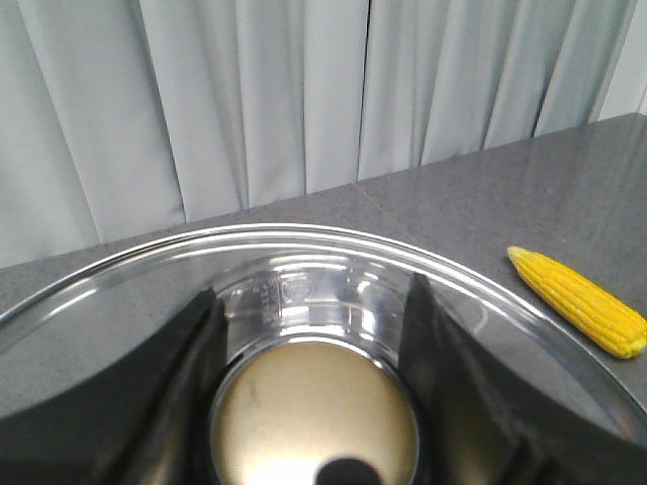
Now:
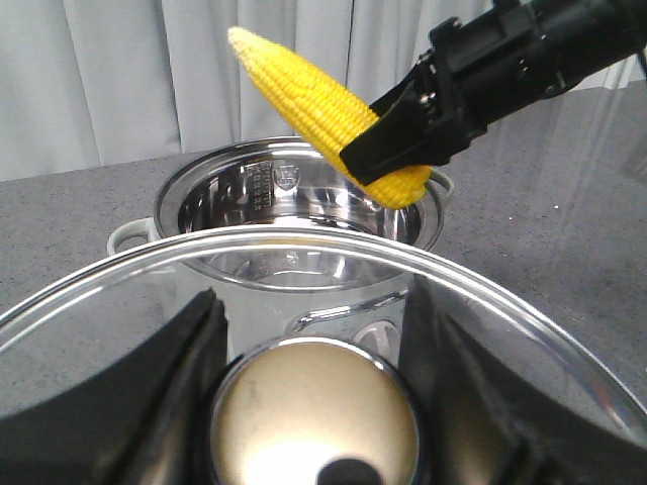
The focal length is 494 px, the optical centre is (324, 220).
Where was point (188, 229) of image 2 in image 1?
hidden
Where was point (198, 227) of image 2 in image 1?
hidden
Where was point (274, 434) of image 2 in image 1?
moved
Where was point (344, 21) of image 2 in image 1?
[355, 75]
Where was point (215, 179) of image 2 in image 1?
hidden
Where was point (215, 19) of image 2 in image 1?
[216, 88]
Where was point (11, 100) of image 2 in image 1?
[0, 190]
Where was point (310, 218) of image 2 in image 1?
hidden
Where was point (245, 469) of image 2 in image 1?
moved
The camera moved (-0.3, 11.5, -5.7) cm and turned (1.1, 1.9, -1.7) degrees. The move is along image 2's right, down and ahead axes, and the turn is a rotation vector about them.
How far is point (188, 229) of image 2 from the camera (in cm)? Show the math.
In image 1: hidden, so can't triangulate
Depth by eye ≈ 40.6 cm
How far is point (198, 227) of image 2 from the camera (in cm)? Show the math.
In image 1: hidden, so can't triangulate
Depth by eye ≈ 43.6 cm
